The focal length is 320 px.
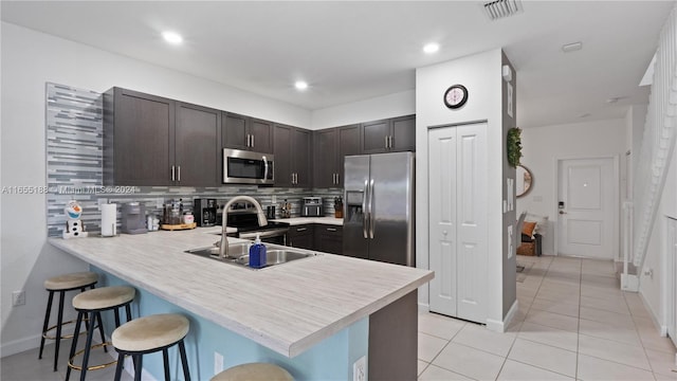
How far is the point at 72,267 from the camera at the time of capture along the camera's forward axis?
293 centimetres

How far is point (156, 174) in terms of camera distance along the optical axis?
3170mm

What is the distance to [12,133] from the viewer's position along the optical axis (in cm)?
261

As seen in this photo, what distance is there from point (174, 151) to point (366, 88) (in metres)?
2.46

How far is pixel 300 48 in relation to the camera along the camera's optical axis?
3045mm

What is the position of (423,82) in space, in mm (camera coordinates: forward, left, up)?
(3471, -929, 1183)

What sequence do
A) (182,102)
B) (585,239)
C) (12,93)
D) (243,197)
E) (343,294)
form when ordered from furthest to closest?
1. (585,239)
2. (182,102)
3. (12,93)
4. (243,197)
5. (343,294)

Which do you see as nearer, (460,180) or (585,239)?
(460,180)

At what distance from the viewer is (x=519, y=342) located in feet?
9.16

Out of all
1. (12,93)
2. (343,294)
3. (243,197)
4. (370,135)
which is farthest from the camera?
(370,135)

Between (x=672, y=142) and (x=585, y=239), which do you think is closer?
(x=672, y=142)

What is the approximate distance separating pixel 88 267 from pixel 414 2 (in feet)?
11.9

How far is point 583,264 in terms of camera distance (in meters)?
5.68

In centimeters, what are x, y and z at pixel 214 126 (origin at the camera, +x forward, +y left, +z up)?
(369, 144, 74)

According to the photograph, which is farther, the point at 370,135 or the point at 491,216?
the point at 370,135

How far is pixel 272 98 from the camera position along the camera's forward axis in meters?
4.66

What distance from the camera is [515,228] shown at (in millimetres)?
3670

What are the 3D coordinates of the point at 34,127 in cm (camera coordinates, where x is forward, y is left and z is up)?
(271, 259, 54)

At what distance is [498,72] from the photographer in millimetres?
3000

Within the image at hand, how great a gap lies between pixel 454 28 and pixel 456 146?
1129mm

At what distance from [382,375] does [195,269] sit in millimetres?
1102

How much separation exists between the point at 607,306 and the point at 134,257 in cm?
473

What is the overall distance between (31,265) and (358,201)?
10.2ft
